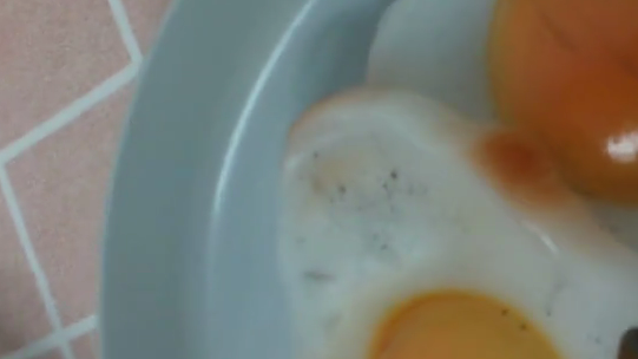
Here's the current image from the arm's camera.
If I'm looking through this camera, how far away is the surface at (162, 263) in inches? Round it. Number only.
Answer: 8
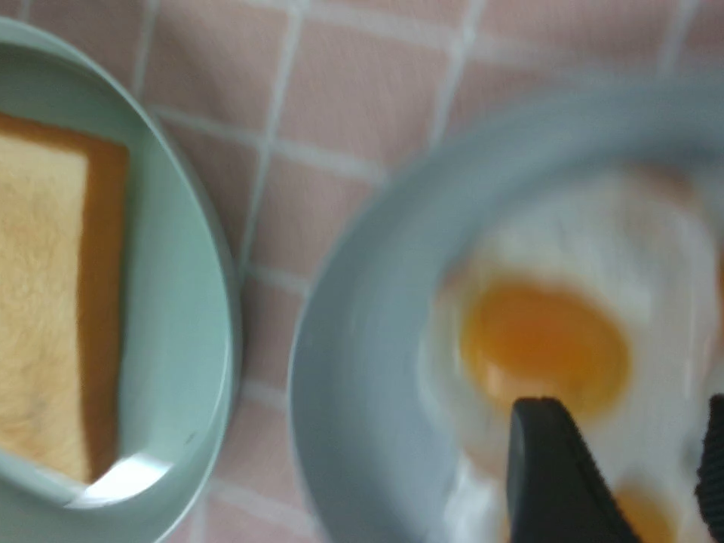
If I'm looking through this camera, how far away is the surface at (534, 222) in inches? Round it. Number only.
Answer: 7
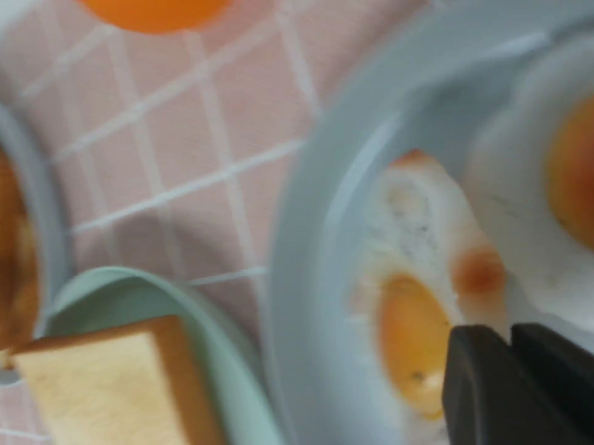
If I'm looking through this camera, how far away is the surface at (310, 151) in inches? Round it. Number only.
Answer: 7
